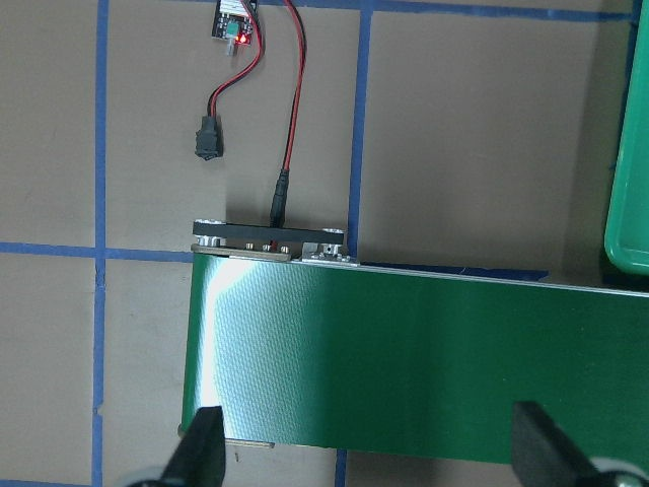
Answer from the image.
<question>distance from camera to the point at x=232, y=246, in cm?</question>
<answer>Maybe 39.3 centimeters.</answer>
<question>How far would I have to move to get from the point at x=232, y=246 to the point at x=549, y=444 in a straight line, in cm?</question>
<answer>roughly 31.0 centimeters</answer>
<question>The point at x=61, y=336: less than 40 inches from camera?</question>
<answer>Yes.</answer>
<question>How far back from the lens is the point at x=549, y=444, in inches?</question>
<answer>It's about 4.7 inches away.</answer>
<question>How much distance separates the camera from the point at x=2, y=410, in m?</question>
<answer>The point at x=2, y=410 sits about 0.459 meters away.</answer>
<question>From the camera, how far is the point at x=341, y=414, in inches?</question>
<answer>Around 14.8 inches.</answer>
